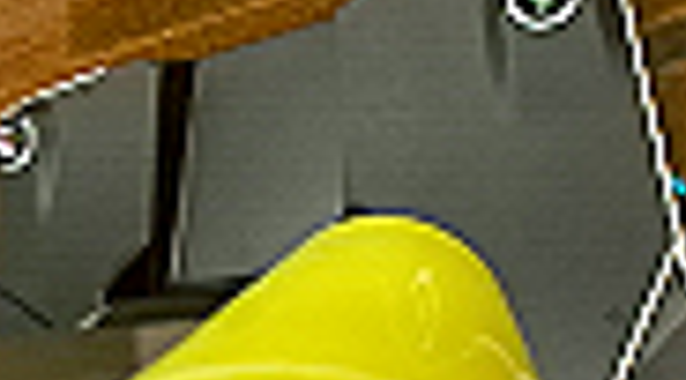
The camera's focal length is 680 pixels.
Input: Which is closer to where the photo was taken from, the spot at pixel (x=63, y=309) or the spot at pixel (x=480, y=26)?
Output: the spot at pixel (x=480, y=26)
Input: The spot at pixel (x=540, y=122) is less than 900 millimetres from camera, true?
Output: yes
Input: Distance from camera: which is greater, the spot at pixel (x=458, y=361) or the spot at pixel (x=615, y=264)?
Output: the spot at pixel (x=615, y=264)
